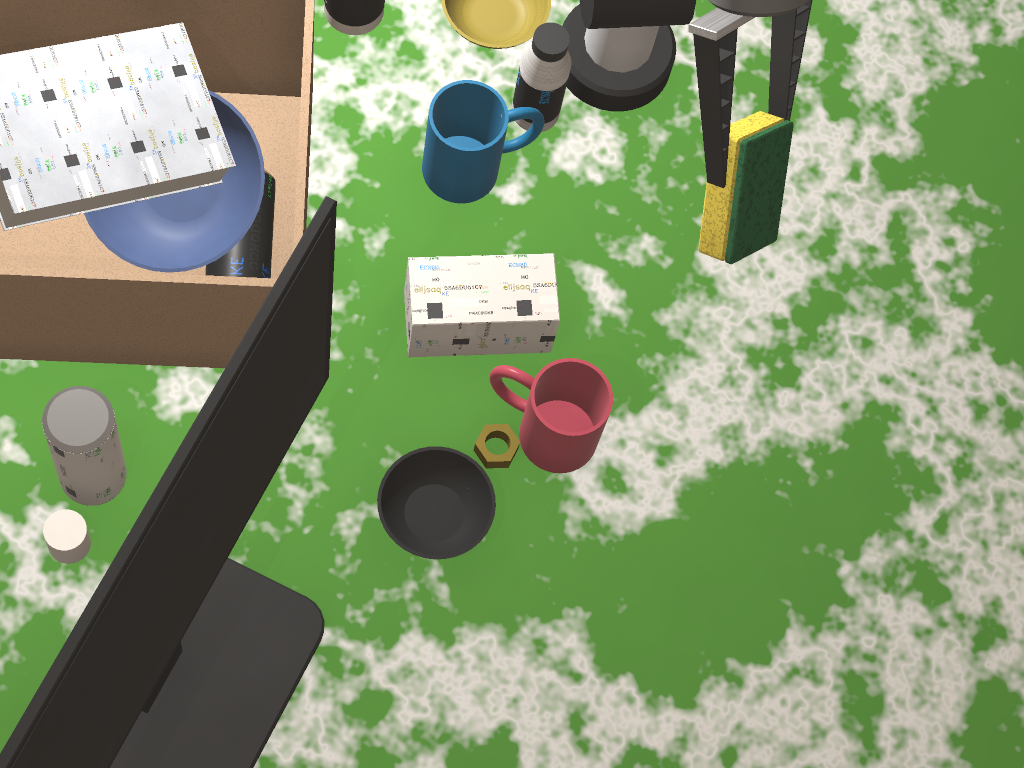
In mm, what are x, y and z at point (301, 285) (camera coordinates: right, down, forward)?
(-136, -64, 1384)

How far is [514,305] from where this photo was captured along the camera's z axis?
1.723 meters

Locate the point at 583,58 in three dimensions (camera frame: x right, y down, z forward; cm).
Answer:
(6.2, -28.1, 185.2)

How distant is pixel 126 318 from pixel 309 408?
16.1cm

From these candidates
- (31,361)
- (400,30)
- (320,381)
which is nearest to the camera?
(320,381)

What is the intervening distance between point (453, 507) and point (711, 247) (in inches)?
15.12

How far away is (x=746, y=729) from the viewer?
1686mm

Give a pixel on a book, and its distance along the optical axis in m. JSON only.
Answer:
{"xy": [105, 125], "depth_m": 1.632}

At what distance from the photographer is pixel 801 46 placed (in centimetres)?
142.4

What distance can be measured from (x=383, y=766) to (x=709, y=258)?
517 mm

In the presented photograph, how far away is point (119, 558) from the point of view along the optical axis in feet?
4.167

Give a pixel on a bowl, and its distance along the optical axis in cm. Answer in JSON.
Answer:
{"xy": [436, 502], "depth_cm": 172.5}

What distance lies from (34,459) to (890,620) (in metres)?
0.700

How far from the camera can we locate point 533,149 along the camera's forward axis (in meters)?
1.854

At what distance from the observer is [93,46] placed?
164.8cm

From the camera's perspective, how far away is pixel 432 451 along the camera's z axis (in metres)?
1.714

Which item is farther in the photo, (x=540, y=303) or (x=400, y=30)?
(x=400, y=30)

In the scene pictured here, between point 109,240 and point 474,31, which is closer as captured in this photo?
point 109,240

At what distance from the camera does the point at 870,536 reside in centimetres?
175.5
